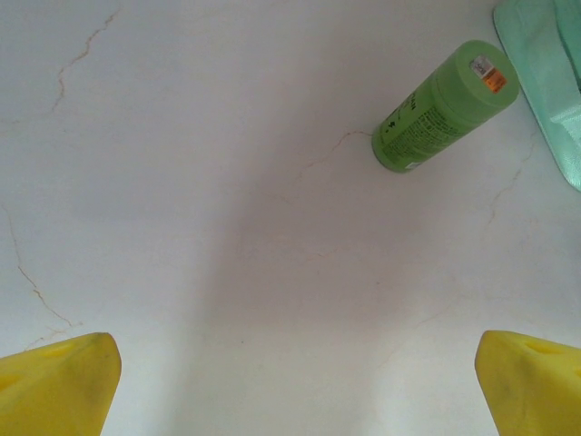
1. Which way to the green bottle at [446, 104] from the tool tip, left or right?
right
2. Along the approach axis only, how far from the fingertips to the mint-green case at [545, 64] in centimeters? Leave out the unit.
31.9
3. In which direction and by how much should the end effector translate sideways to align with the mint-green case at [545, 64] in centimeters? Leave out the unit. Count left as positive.
-25.1
4. If the hand keeps moving straight where it points, how far until the fingertips are level with the green bottle at [446, 104] in centimeters? Leave out the unit.
17.0
5. Up-down offset from the TCP line to the green bottle at [446, 104], per the wrist camera in centimeters? Leave out the unit. Positive means up.
+3.8
